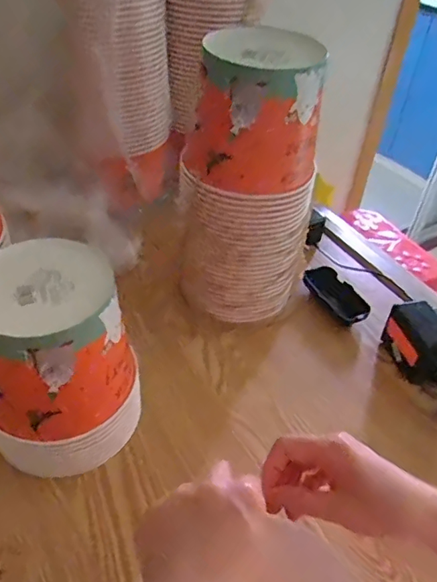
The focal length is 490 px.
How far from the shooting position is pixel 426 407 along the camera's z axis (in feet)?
1.97

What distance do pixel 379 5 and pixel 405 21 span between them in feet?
0.38

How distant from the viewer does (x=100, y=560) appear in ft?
1.48

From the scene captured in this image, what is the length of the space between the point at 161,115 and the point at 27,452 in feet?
1.65

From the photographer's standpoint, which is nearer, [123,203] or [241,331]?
[241,331]

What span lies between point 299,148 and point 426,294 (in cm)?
38.7

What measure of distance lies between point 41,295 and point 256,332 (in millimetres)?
323

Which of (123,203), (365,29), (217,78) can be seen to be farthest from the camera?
(365,29)

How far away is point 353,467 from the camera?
1.201 ft

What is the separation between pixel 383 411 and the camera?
606mm

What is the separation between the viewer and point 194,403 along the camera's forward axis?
1.991ft

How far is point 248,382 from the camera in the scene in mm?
634

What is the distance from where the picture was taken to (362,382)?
0.64 metres

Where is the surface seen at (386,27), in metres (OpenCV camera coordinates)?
(0.433, -0.682, 1.281)

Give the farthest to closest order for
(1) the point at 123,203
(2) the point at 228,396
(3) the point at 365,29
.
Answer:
(3) the point at 365,29, (1) the point at 123,203, (2) the point at 228,396

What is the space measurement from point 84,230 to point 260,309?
308mm

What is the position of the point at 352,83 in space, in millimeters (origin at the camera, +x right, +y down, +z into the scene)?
(377, -586, 1398)

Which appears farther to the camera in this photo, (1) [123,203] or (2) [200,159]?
(1) [123,203]

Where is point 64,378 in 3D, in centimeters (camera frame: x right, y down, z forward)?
(-13.3, 7.5, 42.4)

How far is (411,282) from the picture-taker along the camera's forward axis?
2.642ft

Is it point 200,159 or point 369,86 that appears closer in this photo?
point 200,159

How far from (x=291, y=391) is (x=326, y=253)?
25.8 cm

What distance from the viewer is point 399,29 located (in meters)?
1.35
